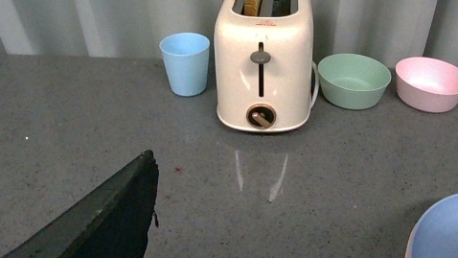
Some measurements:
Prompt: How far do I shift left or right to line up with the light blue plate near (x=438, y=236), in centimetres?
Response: About 15.4 centimetres right.

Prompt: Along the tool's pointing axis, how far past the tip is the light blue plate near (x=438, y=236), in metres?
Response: Approx. 0.181 metres.

